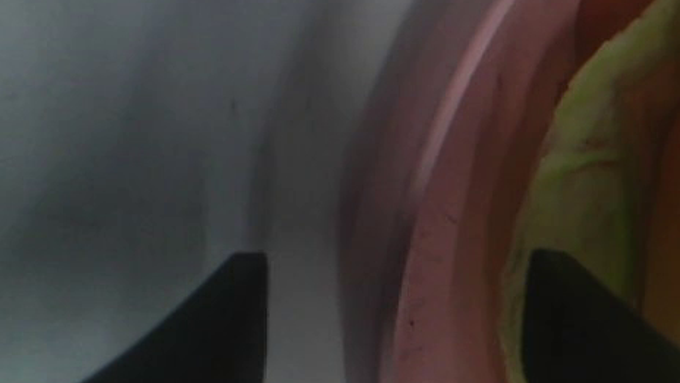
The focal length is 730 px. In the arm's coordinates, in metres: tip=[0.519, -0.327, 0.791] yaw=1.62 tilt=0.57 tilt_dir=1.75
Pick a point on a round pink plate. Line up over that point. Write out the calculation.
Round pink plate: at (414, 371)
Spot straight below the gripper: (384, 296)
Error right in the image ≈ 0.022 m
Error up in the image ≈ -0.037 m
Image right, in the arm's axes = (cos(yaw), sin(yaw)) = (cos(1.62), sin(1.62)) = (-0.049, 0.999)
Image up, in the arm's axes = (-sin(yaw), cos(yaw)) = (-0.999, -0.049)
Move = error right · image right + error up · image up = 0.022 · (-0.049, 0.999) + (-0.037) · (-0.999, -0.049) = (0.036, 0.024) m
New position = tip + move = (0.519, -0.327) + (0.036, 0.024) = (0.555, -0.303) m
Distance to move = √(0.036² + 0.024²) = 0.043 m
Lined up before the move (within 0.02 m)? 0.043 ≥ 0.02, so no
